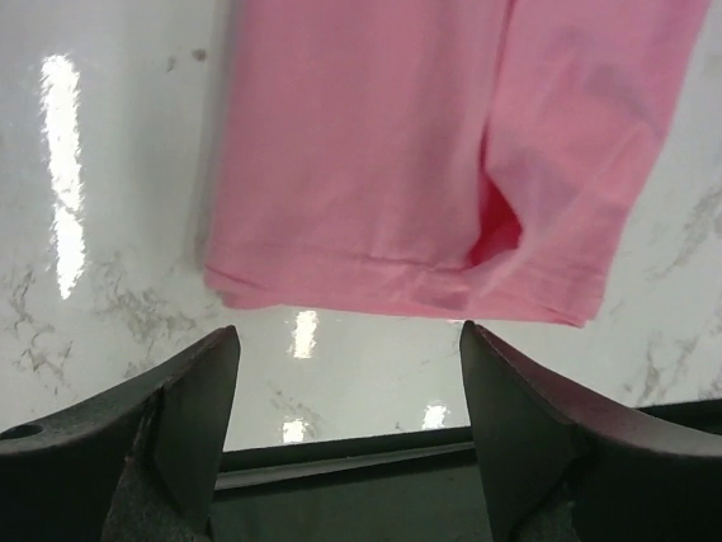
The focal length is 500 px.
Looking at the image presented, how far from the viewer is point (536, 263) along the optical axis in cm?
27.6

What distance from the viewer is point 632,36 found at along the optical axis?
25.0 cm

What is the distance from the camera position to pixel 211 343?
127mm

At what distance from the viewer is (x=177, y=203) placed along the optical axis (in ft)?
0.66

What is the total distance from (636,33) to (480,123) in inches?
3.78

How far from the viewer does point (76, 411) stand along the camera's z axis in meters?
0.09

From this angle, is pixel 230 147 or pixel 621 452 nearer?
pixel 621 452

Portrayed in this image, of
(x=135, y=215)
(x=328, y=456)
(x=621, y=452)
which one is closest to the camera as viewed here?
(x=621, y=452)

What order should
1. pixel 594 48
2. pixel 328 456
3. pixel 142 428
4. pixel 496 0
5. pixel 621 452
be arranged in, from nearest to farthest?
pixel 621 452 < pixel 142 428 < pixel 496 0 < pixel 594 48 < pixel 328 456

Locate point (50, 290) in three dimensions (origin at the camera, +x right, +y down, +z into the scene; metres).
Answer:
(-0.124, 0.008, 0.194)

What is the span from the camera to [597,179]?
272mm

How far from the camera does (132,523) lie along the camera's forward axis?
78 millimetres

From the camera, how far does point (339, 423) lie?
0.879ft

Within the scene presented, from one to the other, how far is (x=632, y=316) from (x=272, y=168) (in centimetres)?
25.2

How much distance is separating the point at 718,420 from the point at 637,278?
0.19m

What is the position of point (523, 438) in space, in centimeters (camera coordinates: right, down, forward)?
(3.1, 3.2, 9.6)

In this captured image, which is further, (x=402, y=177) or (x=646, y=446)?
(x=402, y=177)

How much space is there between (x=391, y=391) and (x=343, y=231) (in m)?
0.10

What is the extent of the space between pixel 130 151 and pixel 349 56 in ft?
0.31

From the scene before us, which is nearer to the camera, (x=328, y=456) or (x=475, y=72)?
(x=475, y=72)

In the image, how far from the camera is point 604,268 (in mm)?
295

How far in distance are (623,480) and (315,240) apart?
179 mm

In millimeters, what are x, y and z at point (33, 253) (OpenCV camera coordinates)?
(-126, -7, 188)
